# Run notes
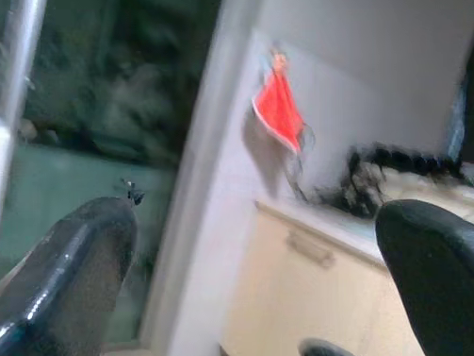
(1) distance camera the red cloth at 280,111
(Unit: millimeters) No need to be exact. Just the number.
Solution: 1179
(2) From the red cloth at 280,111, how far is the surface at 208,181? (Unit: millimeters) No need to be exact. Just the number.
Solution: 309
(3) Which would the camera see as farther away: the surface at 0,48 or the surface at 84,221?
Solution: surface at 0,48
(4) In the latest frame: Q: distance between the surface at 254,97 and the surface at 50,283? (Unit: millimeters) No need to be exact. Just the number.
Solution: 1134
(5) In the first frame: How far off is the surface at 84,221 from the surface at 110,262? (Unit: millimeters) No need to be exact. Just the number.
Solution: 12
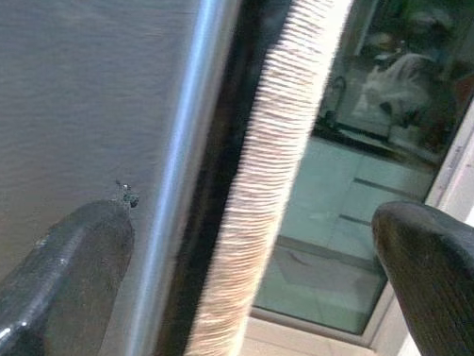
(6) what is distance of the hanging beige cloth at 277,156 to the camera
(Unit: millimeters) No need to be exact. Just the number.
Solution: 116
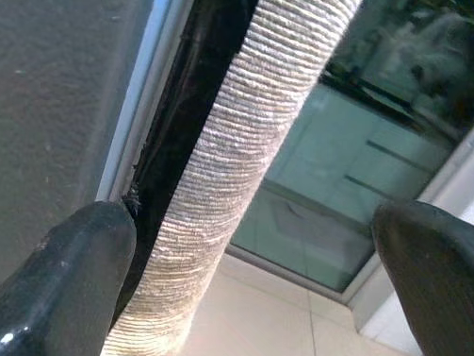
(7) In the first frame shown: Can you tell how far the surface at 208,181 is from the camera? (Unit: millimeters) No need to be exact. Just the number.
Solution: 1202
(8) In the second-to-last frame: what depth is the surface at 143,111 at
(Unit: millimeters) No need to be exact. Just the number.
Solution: 111
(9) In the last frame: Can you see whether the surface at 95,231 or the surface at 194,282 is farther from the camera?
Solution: surface at 194,282
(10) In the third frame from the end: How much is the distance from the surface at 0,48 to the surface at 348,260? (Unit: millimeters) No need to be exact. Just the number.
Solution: 1023
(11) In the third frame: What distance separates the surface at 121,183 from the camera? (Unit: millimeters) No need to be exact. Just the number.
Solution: 108
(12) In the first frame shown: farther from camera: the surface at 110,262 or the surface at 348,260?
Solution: surface at 348,260
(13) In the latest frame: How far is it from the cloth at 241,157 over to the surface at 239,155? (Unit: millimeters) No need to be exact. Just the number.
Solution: 1
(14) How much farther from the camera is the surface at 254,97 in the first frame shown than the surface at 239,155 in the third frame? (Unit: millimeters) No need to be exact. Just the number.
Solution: 1070
